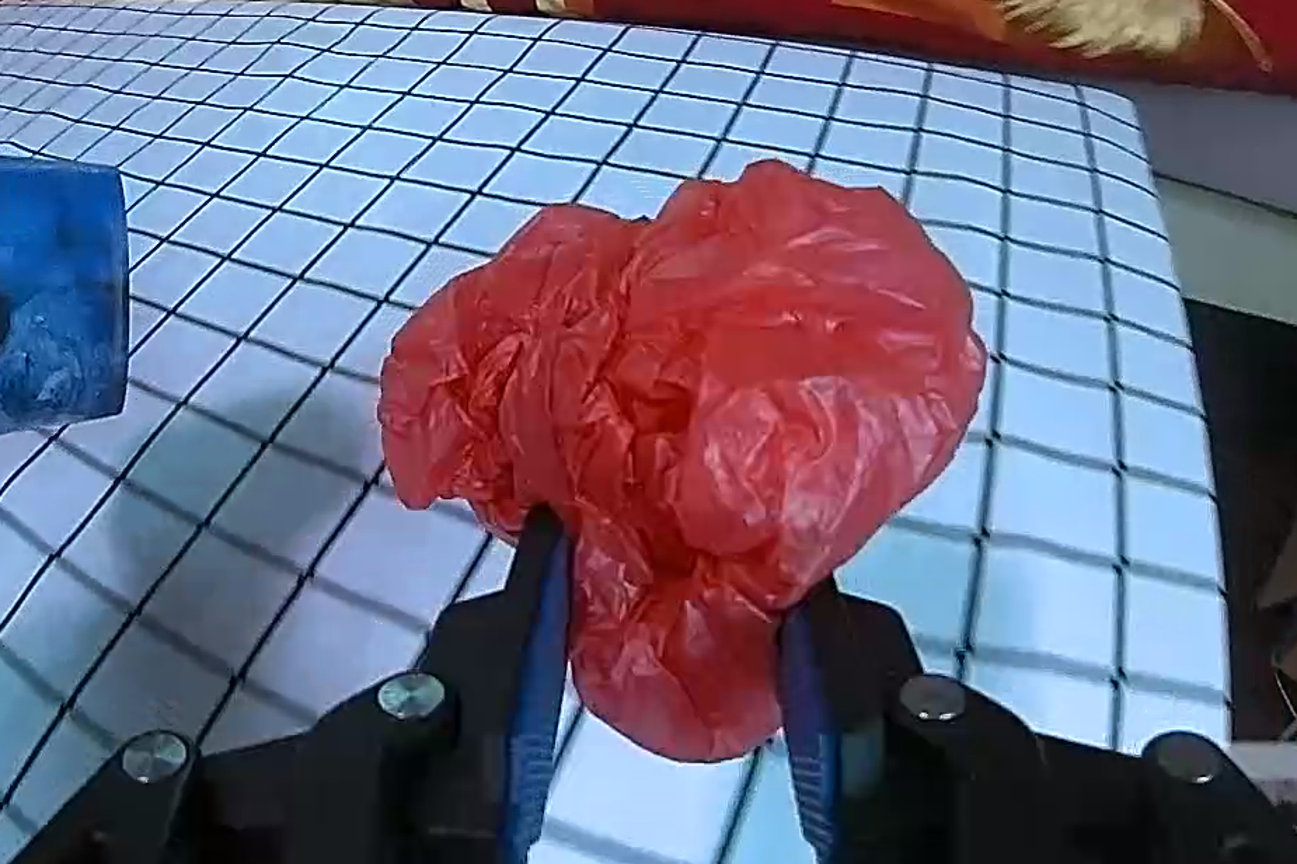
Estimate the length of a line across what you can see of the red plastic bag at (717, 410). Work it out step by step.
Real span ≈ 6.1 cm
Edges: (575, 539), (920, 228)
Span in pixels = √((920 − 575)² + (539 − 228)²) = 464 px
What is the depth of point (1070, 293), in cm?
31.9
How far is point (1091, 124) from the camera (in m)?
0.428
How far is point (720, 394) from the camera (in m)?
0.095
